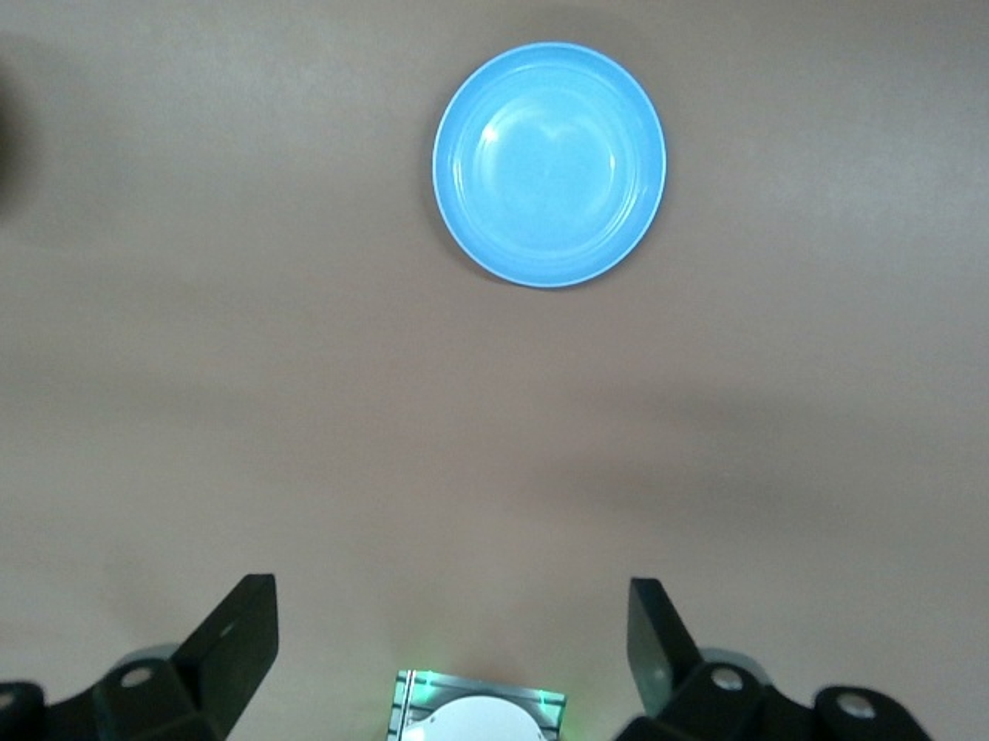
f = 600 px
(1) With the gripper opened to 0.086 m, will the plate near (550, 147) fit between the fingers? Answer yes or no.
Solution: No.
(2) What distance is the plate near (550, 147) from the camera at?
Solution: 20.6 in.
